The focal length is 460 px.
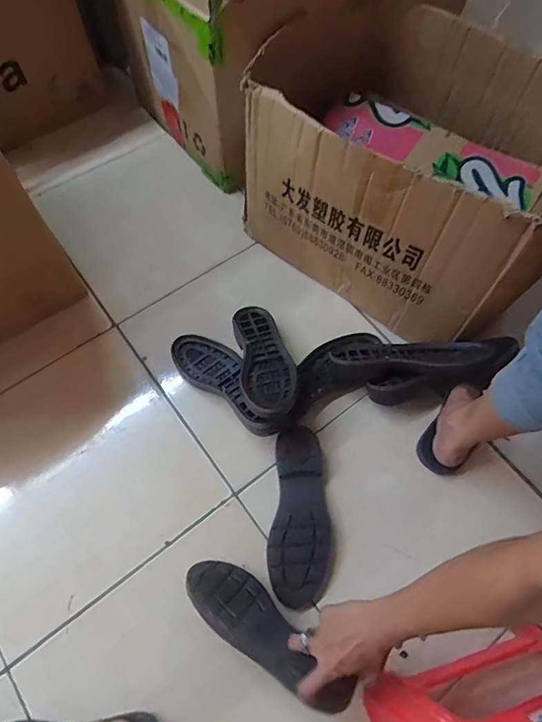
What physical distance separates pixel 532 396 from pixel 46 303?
0.862m

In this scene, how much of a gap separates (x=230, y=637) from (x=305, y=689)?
0.388 ft

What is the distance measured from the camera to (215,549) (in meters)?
0.734

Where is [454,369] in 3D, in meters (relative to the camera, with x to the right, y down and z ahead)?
(0.315, 0.015, 0.795)

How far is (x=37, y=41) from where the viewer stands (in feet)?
3.275

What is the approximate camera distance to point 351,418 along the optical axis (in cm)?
81.9

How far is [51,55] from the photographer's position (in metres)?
1.026

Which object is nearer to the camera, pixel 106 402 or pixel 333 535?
pixel 333 535

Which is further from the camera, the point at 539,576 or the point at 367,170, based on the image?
the point at 367,170

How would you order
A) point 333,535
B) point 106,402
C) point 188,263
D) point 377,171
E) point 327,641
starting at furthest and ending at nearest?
1. point 188,263
2. point 106,402
3. point 333,535
4. point 377,171
5. point 327,641

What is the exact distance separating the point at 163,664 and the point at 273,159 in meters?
0.808

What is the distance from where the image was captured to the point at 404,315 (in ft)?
2.763

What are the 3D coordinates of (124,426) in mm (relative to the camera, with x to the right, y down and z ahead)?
(-262, 117, 819)

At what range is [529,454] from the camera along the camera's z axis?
79.6 centimetres

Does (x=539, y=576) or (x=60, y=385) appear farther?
(x=60, y=385)

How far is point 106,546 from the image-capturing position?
2.379 ft

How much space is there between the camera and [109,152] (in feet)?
3.860

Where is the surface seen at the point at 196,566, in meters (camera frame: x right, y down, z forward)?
(-0.111, 0.304, 0.682)

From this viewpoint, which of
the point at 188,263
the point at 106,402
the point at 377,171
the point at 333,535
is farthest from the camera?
the point at 188,263

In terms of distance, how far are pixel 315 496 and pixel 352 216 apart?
0.459 metres

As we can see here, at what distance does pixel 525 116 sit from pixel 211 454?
2.757ft

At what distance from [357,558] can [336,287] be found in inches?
19.60

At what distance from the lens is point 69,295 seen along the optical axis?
0.929 metres
